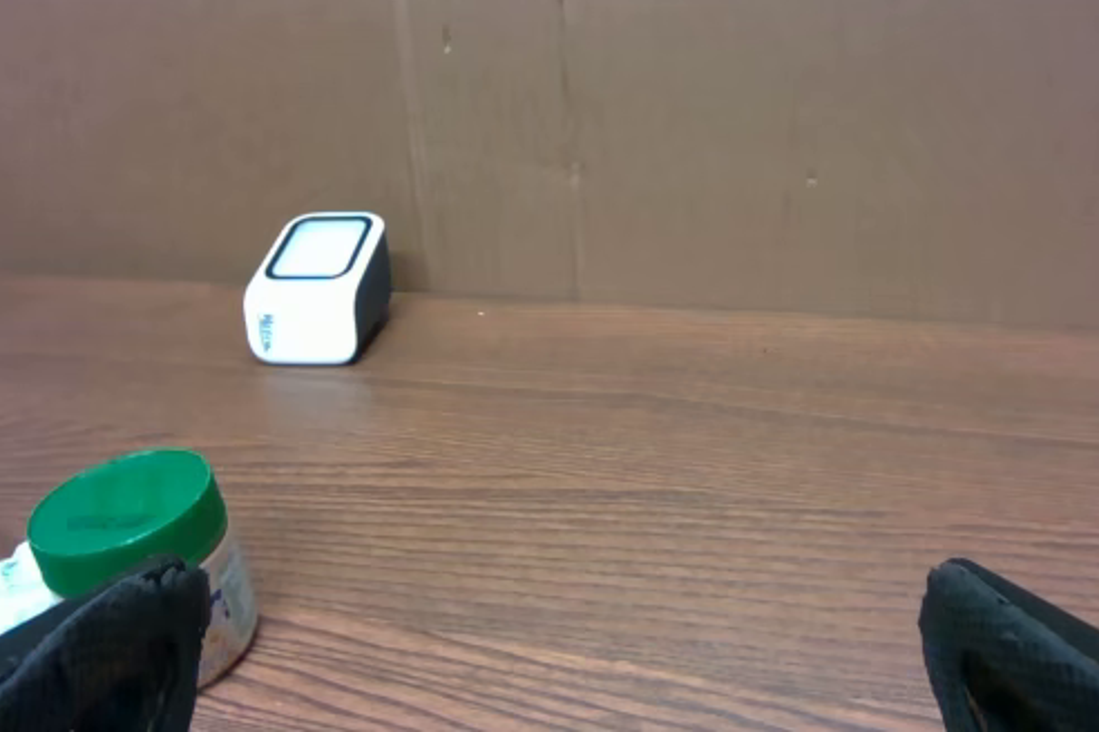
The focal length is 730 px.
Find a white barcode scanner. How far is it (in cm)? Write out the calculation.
Position in the image: (320, 289)
Edge pixels: (249, 287), (389, 287)
Apparent span = 389 − 249 = 140 px
Physical span ≈ 10.9 cm
Distance = focal length × physical span ÷ apparent span = 730 × 10.9 ÷ 140 = 56.8 cm
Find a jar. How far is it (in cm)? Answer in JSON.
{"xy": [135, 509], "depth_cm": 27.8}
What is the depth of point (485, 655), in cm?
31.1
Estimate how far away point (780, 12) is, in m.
0.522
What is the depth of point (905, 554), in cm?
35.4
